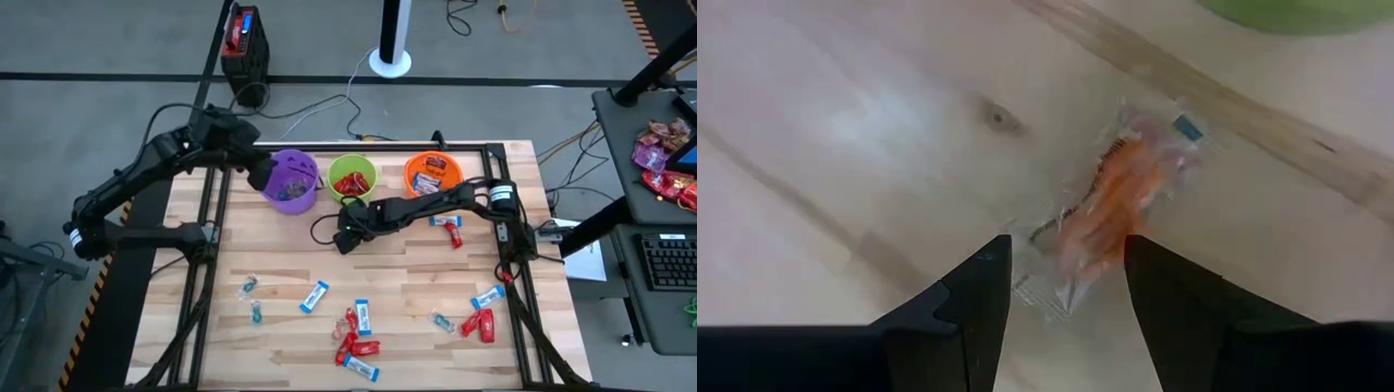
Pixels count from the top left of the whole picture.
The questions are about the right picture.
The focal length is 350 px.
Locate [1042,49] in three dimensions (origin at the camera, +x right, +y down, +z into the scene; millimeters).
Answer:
(-1, -50, 122)

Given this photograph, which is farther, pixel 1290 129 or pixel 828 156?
pixel 828 156

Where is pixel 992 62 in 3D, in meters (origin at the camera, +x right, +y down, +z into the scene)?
(-0.018, -0.047, 0.125)

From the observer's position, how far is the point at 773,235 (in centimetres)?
14.1

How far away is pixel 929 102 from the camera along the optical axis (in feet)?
0.424

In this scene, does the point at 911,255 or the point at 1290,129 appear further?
the point at 911,255

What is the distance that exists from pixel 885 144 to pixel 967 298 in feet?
0.293

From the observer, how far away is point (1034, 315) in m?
0.121

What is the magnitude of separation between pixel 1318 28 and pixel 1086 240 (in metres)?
0.095

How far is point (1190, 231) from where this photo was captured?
0.112 m

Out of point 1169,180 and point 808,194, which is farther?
point 808,194

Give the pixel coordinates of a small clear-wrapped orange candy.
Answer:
(1120, 196)

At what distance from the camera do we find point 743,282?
0.144 metres

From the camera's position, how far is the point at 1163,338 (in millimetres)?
84

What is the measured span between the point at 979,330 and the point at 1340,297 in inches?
4.25

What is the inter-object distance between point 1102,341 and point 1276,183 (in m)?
0.074

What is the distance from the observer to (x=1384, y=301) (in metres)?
0.103

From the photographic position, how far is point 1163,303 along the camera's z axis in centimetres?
8.3
